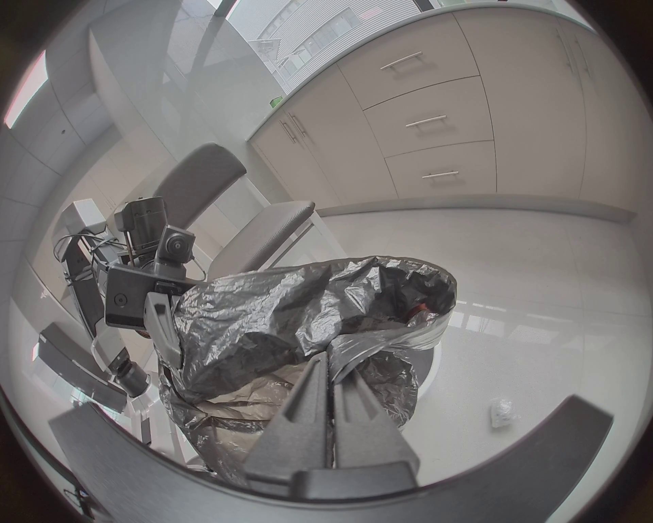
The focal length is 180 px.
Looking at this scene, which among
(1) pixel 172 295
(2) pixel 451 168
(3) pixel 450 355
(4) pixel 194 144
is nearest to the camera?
(1) pixel 172 295

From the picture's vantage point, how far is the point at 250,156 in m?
1.02

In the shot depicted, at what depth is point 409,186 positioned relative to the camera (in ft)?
2.42

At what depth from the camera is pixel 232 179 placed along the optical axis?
60.0cm

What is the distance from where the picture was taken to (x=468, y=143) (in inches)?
17.54

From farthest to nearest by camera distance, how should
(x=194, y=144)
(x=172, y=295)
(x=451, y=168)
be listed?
(x=194, y=144) → (x=451, y=168) → (x=172, y=295)

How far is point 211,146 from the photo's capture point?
516 millimetres

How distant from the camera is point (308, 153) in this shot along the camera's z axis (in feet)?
2.88

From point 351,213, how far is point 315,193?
0.935 ft

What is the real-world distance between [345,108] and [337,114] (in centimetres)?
5.1

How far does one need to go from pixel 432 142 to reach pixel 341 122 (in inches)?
15.36

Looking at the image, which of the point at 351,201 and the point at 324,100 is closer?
the point at 324,100

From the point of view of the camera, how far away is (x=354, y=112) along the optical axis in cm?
58.1

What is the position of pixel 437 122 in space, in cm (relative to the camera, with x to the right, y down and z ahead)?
(39.2, -48.9, 45.4)

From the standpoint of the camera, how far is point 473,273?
0.51 meters

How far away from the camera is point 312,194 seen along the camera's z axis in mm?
1151

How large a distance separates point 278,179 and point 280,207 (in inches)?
31.97

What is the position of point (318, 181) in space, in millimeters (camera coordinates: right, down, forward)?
(-50, -489, 1027)

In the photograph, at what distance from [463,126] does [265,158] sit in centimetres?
112.7

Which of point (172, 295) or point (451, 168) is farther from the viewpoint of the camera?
point (451, 168)

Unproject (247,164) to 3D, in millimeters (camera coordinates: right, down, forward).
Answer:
(-533, -645, 1026)

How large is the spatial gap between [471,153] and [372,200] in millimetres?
546
